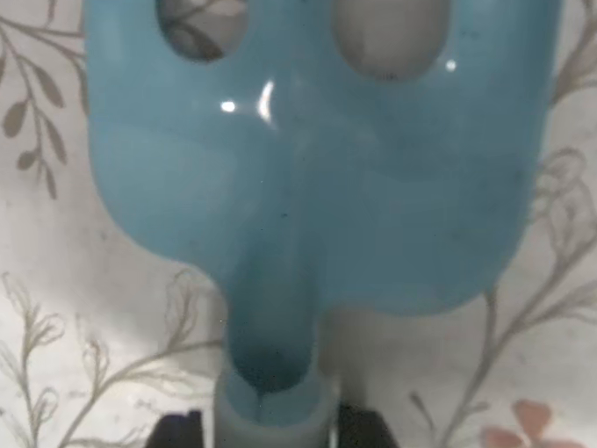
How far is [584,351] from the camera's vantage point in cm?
9.0

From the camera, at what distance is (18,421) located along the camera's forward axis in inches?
5.17

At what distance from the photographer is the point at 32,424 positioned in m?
0.130

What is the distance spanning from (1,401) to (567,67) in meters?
0.124

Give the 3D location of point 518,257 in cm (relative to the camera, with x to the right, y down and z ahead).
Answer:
(3.0, 0.4, 8.7)

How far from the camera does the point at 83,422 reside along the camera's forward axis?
12.6cm

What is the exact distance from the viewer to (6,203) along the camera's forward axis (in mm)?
107

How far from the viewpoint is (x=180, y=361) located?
0.367ft

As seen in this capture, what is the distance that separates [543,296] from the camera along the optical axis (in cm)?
8.8

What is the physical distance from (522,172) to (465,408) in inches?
1.56

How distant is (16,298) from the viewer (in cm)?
11.6

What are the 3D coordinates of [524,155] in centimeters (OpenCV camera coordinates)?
(2.8, -0.9, 7.6)

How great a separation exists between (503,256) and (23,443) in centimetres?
10.8

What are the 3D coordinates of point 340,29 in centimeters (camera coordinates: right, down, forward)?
(0.6, -2.5, 7.8)

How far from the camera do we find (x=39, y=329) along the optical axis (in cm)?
11.8
